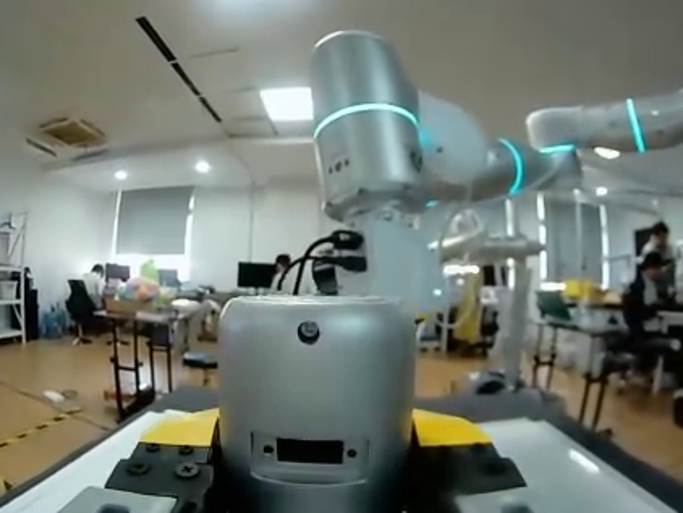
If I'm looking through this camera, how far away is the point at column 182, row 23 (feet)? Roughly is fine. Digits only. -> 6
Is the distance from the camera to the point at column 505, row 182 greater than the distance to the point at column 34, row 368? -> No
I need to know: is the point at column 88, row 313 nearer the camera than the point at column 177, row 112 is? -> No
